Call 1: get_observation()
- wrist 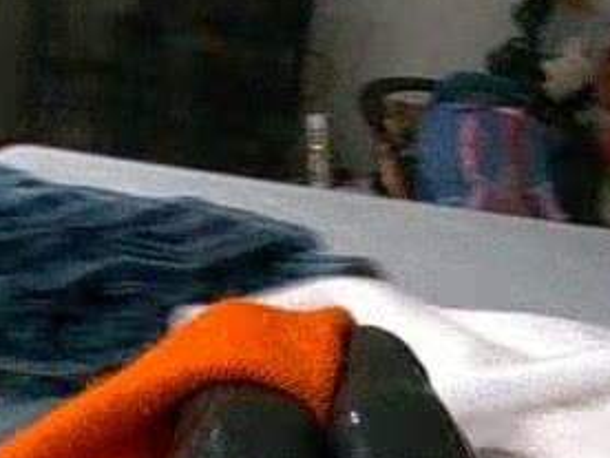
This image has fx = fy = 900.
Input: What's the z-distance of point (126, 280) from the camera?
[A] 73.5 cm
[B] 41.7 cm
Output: B
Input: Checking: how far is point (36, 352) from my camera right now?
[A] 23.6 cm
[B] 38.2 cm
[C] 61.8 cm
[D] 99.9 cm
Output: B
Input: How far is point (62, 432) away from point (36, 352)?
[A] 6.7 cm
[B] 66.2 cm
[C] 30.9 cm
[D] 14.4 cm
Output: C
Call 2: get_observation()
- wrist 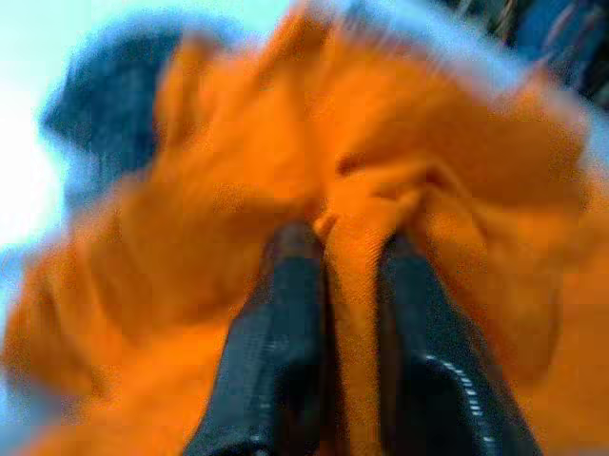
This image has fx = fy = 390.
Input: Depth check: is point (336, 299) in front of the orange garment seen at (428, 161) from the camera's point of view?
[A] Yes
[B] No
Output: A
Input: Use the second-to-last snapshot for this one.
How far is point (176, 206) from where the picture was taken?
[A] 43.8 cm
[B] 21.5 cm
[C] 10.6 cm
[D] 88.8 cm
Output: A
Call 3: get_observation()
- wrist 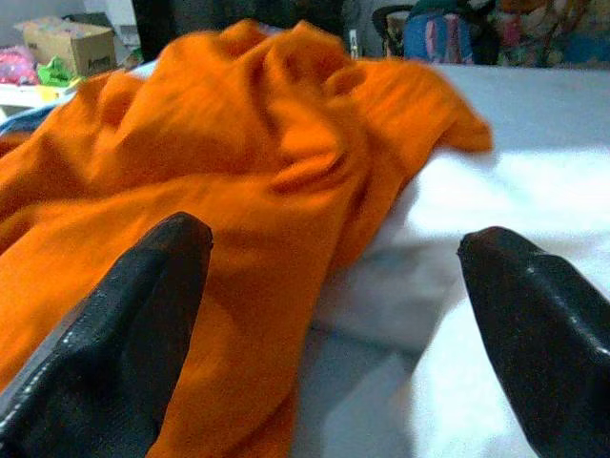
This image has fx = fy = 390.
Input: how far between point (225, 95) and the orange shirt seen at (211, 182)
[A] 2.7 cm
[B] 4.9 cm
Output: B
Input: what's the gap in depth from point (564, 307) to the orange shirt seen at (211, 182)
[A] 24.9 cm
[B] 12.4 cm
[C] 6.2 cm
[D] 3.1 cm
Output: C
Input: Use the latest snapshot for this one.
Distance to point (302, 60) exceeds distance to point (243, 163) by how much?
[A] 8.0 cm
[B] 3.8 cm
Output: B
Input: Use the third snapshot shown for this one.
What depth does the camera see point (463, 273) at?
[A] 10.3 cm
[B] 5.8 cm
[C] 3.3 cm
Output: A
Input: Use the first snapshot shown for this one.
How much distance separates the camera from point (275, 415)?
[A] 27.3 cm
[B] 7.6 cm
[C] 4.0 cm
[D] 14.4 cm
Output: B
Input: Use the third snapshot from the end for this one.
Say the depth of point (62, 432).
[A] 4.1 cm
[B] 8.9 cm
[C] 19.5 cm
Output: B
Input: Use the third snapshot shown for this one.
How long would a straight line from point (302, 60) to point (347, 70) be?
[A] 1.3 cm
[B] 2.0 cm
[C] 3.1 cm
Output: C
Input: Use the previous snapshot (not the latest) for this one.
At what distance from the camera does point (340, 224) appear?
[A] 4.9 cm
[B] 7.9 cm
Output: B
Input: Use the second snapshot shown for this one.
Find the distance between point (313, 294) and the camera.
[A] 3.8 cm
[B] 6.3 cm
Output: B
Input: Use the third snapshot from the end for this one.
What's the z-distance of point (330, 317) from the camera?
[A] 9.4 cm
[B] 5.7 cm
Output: A
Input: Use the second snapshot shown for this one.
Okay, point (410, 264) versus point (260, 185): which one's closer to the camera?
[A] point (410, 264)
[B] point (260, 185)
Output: A
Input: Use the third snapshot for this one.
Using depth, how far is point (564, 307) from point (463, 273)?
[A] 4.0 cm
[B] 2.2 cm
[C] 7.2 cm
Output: A
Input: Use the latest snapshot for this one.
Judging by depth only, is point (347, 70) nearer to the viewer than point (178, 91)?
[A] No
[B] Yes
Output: A
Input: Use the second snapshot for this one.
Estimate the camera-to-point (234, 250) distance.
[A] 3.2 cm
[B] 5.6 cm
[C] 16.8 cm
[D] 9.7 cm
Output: D
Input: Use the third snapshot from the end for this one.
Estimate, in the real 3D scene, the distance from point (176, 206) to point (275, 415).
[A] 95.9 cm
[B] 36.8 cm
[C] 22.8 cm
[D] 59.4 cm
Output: B
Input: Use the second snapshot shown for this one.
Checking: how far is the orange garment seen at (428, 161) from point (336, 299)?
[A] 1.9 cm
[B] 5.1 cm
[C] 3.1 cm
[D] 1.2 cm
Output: B
